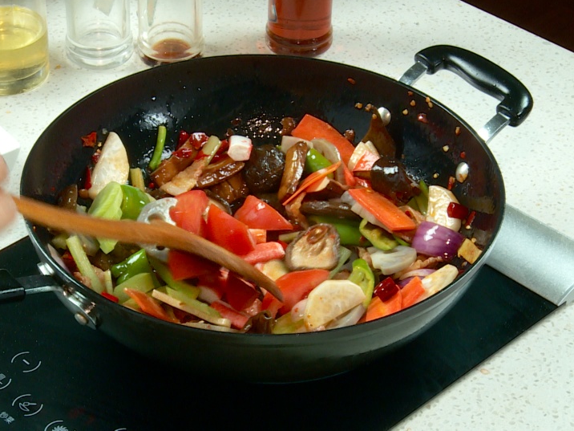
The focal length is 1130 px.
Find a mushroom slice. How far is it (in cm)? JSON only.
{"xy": [110, 165], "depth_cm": 81.5}
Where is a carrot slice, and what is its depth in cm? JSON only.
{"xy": [382, 209], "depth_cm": 78.6}
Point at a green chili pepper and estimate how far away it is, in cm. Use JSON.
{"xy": [107, 210], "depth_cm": 77.5}
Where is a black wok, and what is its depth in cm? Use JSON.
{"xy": [261, 107], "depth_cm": 87.2}
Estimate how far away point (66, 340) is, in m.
0.72
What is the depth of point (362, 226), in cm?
79.0
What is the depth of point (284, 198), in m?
0.83
